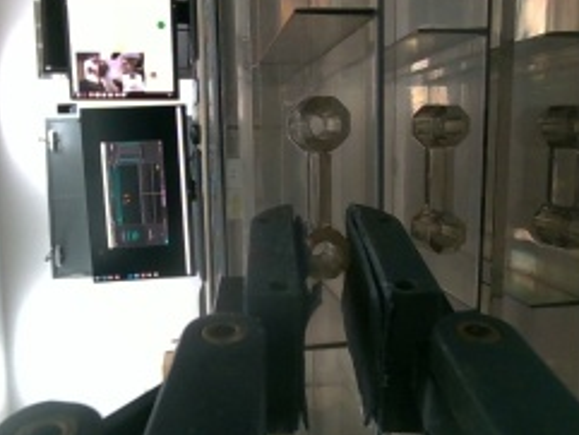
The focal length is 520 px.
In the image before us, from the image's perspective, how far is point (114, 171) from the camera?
1676mm

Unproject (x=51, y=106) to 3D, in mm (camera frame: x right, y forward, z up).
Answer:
(-1516, 3258, 704)

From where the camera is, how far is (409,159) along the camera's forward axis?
11.5 cm

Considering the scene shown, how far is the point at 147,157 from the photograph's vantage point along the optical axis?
1662 mm

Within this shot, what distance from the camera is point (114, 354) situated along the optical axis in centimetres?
357.4

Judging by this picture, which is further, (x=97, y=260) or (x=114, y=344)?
(x=114, y=344)

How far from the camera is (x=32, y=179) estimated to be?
331.2cm

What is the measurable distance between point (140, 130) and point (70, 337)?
2.398 m

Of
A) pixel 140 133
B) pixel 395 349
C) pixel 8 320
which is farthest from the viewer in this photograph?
pixel 8 320

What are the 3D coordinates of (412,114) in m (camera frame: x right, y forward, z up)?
(0.029, 0.123, 0.024)

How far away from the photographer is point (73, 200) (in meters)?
3.427

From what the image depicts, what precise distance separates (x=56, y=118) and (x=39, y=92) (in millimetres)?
187

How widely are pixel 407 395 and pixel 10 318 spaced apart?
3889 mm

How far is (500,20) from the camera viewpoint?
0.425ft

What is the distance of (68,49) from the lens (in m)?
1.461

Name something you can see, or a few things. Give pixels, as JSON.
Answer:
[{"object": "drawer handle", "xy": [318, 188]}]

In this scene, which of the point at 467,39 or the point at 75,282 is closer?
the point at 467,39

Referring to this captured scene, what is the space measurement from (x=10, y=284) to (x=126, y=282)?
204.4 cm
